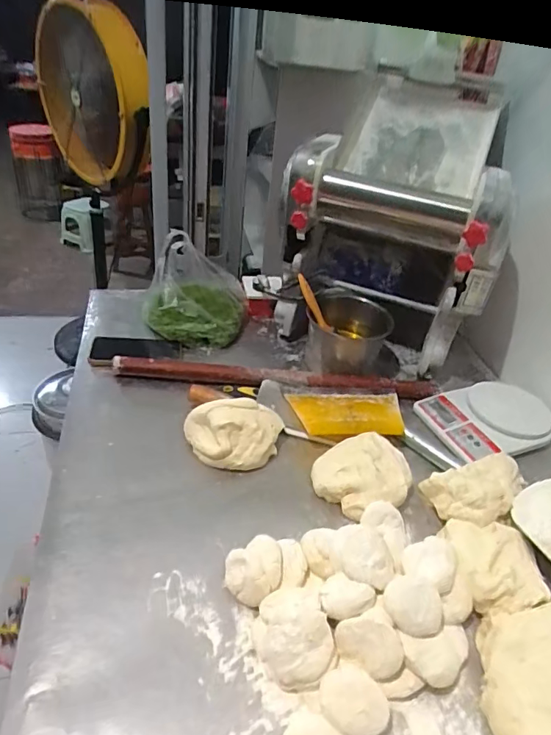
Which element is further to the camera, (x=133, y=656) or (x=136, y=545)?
(x=136, y=545)

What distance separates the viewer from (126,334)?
92.4 cm

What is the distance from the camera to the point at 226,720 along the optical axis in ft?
1.463

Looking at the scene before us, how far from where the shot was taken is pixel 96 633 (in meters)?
0.496

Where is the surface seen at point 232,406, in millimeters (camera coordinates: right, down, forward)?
(-63, 57, 697)

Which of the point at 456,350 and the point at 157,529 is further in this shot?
the point at 456,350

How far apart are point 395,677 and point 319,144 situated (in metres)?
0.764

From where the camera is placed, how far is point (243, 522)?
615 millimetres

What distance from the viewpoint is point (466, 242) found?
0.715 m

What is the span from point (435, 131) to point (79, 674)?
985 millimetres

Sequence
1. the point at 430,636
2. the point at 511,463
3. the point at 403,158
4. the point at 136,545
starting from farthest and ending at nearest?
the point at 403,158
the point at 511,463
the point at 136,545
the point at 430,636

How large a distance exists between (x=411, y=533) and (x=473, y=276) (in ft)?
1.307

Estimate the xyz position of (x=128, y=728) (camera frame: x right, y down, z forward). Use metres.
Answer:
(-0.133, 0.327, 0.433)

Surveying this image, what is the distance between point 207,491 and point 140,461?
11.1 centimetres

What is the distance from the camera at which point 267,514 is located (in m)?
0.630

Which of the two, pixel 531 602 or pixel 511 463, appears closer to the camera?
pixel 531 602

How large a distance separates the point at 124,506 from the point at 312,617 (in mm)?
283

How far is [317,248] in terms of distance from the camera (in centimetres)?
90.1

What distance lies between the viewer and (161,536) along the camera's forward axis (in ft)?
1.940

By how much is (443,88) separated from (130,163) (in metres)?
1.717

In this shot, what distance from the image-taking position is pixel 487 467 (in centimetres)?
65.2

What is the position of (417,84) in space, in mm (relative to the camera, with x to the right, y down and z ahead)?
(280, -556, 941)

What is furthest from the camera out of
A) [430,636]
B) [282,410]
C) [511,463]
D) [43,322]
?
[43,322]
